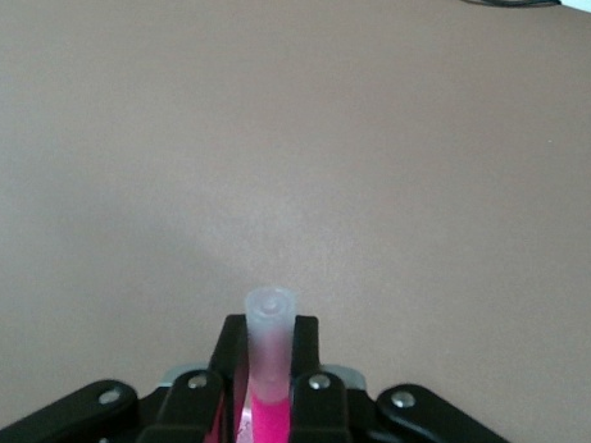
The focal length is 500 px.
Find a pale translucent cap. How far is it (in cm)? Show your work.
Location: (268, 305)
Edge pixels: (270, 287), (270, 402)
Span in the image = 402 − 287 = 115 px
True span ≈ 3.8 cm
Depth = focal length × true span / span in the image = 500 × 3.8 / 115 = 16.5 cm
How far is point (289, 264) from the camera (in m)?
0.327
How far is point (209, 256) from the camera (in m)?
0.344
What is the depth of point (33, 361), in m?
0.350
